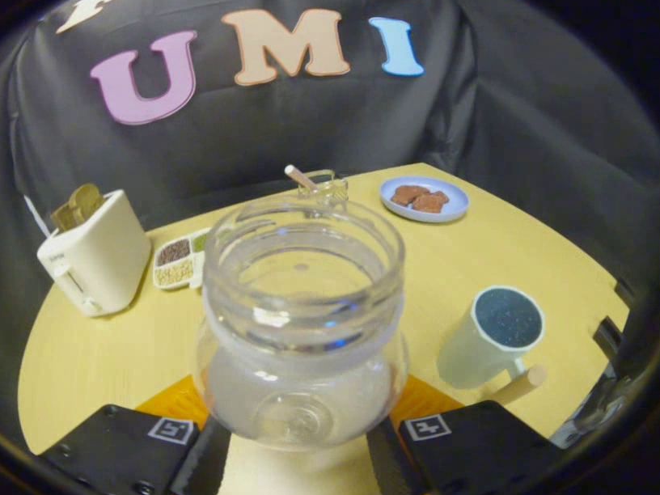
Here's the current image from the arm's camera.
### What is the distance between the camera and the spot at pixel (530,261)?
about 384 millimeters

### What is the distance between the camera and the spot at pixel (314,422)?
about 74 millimeters

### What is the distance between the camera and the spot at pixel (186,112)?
about 519 millimeters

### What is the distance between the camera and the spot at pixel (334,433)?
about 73 millimeters

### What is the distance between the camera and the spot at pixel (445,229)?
about 479 millimeters

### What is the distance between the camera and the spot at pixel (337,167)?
about 801 millimeters

